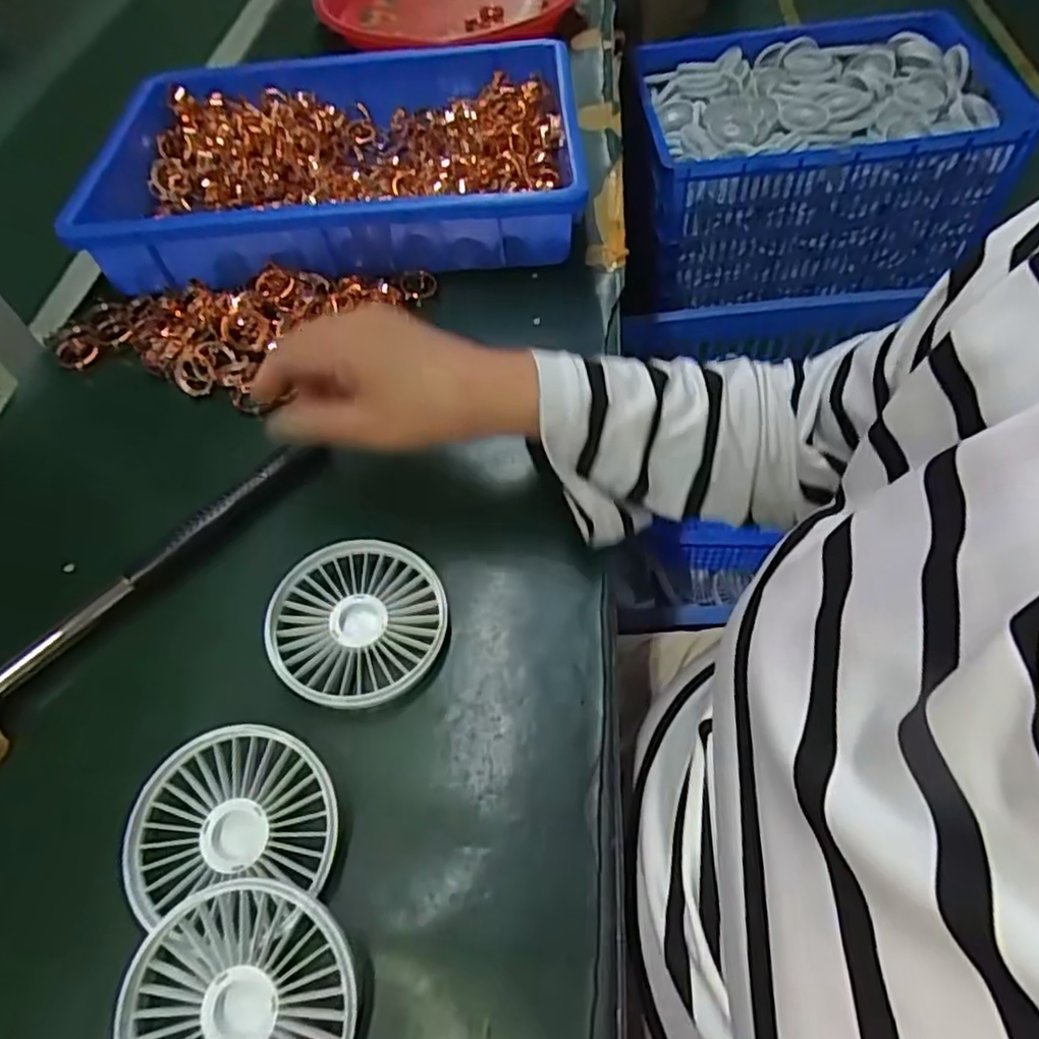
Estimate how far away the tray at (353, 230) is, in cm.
53.9
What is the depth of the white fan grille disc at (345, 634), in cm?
35.7
